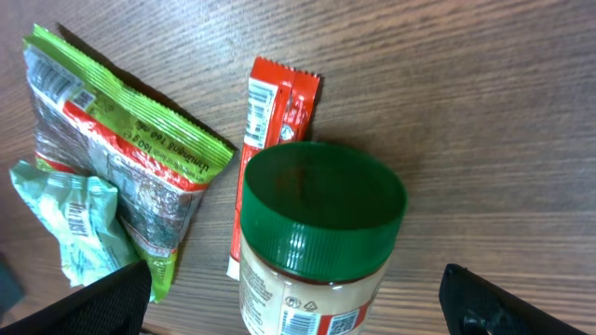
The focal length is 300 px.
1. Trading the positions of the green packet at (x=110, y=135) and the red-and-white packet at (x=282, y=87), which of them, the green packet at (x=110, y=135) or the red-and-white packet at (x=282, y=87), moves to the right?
The green packet.
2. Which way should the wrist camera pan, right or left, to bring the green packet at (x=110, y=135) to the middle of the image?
Left.
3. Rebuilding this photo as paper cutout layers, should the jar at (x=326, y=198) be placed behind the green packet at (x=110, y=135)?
No.
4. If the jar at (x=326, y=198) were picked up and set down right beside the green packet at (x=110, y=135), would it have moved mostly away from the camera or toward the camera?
Away from the camera.
